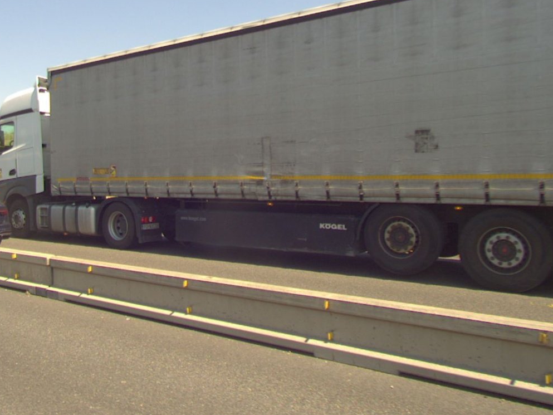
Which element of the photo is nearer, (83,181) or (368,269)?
(368,269)

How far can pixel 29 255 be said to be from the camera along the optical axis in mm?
10421

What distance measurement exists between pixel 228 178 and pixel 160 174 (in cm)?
162

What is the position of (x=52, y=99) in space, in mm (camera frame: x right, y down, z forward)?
(-5127, -2403, 12058)

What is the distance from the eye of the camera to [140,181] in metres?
10.7

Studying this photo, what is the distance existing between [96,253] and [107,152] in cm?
205

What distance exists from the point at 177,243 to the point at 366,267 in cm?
363

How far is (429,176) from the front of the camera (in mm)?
7958

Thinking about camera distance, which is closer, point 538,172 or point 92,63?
point 538,172

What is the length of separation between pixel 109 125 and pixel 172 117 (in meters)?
1.73

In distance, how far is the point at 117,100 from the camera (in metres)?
10.9

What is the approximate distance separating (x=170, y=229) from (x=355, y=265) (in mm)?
3544

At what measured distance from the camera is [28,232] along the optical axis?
32.6 feet

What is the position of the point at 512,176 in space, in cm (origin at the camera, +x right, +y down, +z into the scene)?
(282, -38, 745)

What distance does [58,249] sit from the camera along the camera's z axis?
1110cm

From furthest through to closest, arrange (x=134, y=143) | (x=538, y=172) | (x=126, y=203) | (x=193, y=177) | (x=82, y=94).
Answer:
(x=126, y=203), (x=82, y=94), (x=134, y=143), (x=193, y=177), (x=538, y=172)

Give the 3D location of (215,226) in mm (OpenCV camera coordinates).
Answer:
(-1223, 386, 11144)

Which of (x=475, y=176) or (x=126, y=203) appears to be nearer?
(x=475, y=176)

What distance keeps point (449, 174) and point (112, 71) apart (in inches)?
266

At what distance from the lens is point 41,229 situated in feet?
39.1

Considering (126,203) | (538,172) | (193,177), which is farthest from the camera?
(126,203)

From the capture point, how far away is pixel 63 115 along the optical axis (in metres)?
12.4

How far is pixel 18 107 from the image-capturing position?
12848 mm
